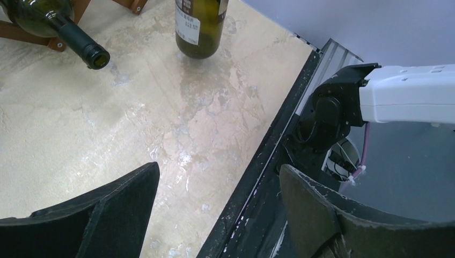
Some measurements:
Prompt: Would shoving the wine rack at (12,32) rightward bring it closer to the middle of the picture?
Response: yes

Prompt: Which way should I slide the picture under the crop box to centre the wine rack at (12,32), left or right?
Response: right

